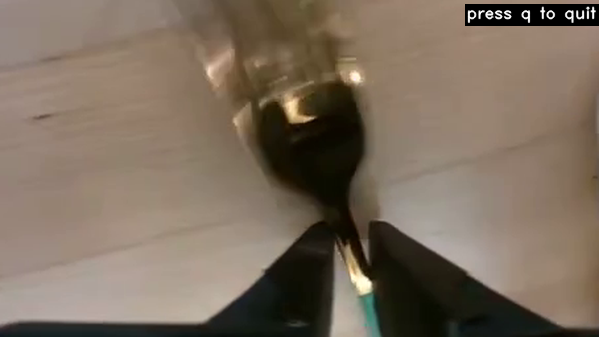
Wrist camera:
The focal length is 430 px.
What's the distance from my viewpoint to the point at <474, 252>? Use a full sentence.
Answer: Judging by eye, the point at <474, 252> is 11.4 centimetres from the camera.
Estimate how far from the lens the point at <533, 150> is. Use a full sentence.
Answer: The camera's distance to the point at <533, 150> comes out to 10.0 centimetres.
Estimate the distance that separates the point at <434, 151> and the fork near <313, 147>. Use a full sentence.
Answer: From the point at <434, 151> to the fork near <313, 147> it is 2.9 centimetres.
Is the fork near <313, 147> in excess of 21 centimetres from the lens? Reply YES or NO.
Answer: NO
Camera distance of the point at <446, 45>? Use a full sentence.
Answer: Relative to the camera, the point at <446, 45> sits at a depth of 8.6 centimetres.
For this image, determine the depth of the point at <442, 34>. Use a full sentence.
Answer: From where the picture was taken, the point at <442, 34> is about 8.5 centimetres away.
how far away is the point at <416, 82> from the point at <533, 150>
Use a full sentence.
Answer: distance from the point at <533, 150> to the point at <416, 82> is roughly 3.5 centimetres
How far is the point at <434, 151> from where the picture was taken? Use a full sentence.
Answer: Seen from the camera, the point at <434, 151> lies at a depth of 9.7 centimetres.
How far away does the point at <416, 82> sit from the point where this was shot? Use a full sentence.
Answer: The scene depth at the point at <416, 82> is 8.9 centimetres.
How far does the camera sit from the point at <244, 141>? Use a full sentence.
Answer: The z-distance from the camera to the point at <244, 141> is 8.9 centimetres.
